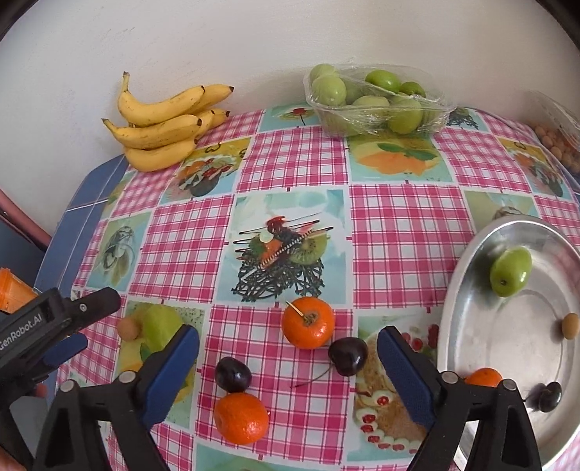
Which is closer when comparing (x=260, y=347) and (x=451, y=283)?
(x=451, y=283)

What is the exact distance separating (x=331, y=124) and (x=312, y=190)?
0.300 ft

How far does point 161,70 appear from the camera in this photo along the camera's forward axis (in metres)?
0.307

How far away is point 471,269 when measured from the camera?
0.144m

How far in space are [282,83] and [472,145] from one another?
301mm

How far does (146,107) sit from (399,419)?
1.608ft

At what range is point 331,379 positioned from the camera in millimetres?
150

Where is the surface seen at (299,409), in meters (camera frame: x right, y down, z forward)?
(0.007, 0.126, 0.142)

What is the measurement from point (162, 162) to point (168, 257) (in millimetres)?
180

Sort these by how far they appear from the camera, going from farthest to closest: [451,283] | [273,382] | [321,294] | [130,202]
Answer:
[130,202] → [321,294] → [273,382] → [451,283]

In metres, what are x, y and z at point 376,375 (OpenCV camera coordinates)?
(0.063, 0.099, 0.143)

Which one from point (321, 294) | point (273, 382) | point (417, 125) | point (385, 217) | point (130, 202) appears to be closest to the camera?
point (273, 382)

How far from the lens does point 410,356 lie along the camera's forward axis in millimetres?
75

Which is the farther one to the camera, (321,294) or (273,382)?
(321,294)

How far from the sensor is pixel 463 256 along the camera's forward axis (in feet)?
0.467

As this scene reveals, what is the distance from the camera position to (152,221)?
0.282 metres

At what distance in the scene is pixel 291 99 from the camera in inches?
14.12

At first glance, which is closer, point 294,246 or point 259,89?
point 294,246

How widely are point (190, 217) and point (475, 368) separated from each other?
1.056 ft

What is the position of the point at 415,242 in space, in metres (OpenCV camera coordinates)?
(0.110, 0.004, 0.190)

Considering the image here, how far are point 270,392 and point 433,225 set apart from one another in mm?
201

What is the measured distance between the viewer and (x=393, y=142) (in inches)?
10.33

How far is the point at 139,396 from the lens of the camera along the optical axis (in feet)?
0.178
